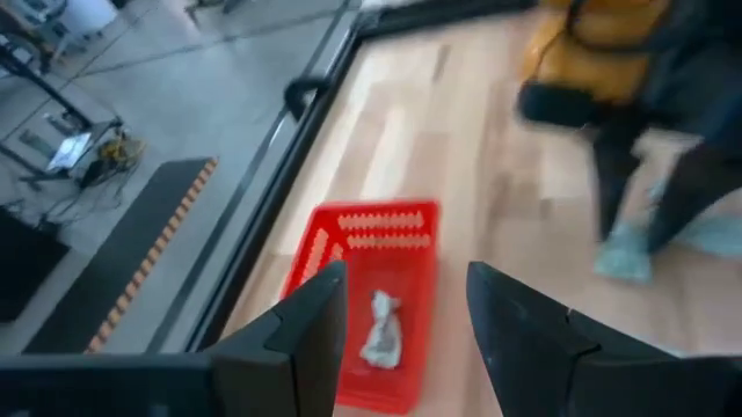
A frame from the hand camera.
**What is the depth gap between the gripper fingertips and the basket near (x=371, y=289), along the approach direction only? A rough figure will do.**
The basket near (x=371, y=289): 184 millimetres.

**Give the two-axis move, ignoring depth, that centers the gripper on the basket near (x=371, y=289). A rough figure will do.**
Move 13 millimetres left and 116 millimetres down to align with the basket near (x=371, y=289).

